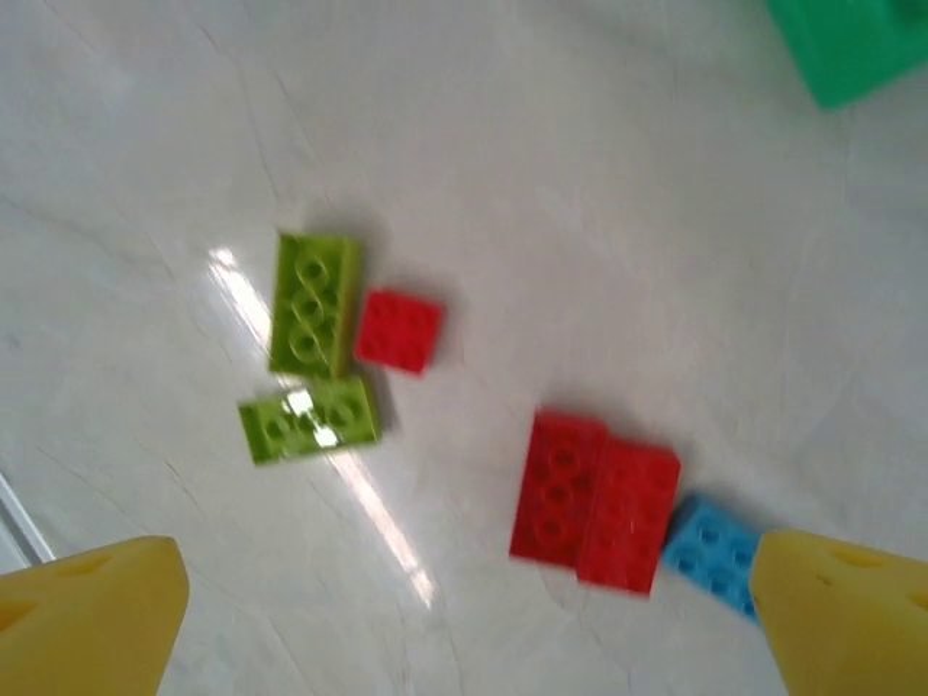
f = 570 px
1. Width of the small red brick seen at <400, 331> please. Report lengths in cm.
3.4cm.
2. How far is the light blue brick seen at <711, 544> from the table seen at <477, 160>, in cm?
19.0cm.
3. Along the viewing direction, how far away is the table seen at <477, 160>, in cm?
24.8cm.
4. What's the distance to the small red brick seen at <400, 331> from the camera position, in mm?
245mm.
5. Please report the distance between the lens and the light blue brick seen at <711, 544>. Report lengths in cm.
23.5cm.
